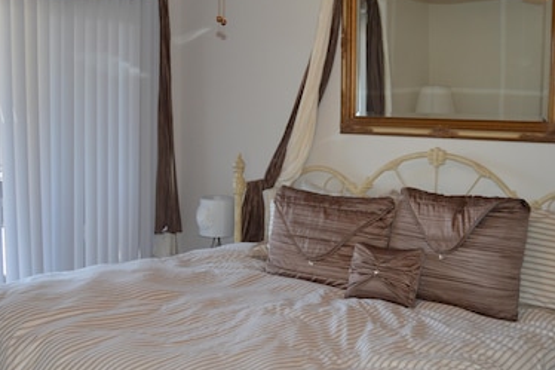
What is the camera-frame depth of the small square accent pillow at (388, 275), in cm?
301.2
